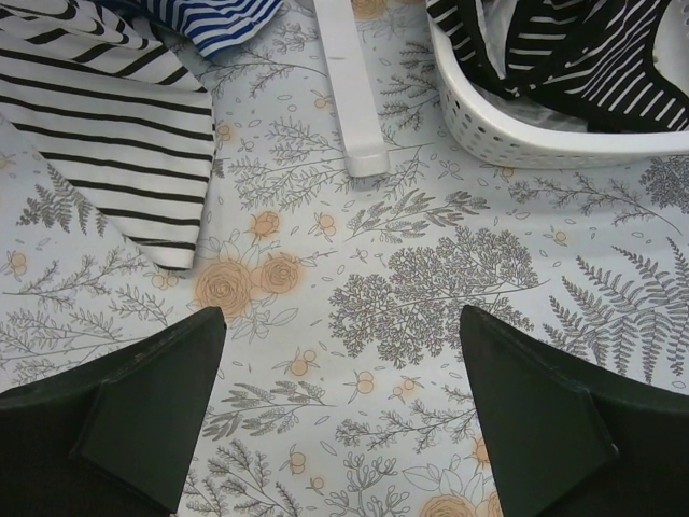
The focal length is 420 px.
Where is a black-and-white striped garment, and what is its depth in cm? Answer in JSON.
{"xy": [99, 96], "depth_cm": 32.5}
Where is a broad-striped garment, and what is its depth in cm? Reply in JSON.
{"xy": [216, 24], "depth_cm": 32.3}
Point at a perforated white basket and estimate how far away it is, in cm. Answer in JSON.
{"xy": [515, 139], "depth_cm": 23.6}
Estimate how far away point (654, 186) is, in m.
0.322
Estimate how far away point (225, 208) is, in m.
0.315
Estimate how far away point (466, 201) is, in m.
0.318
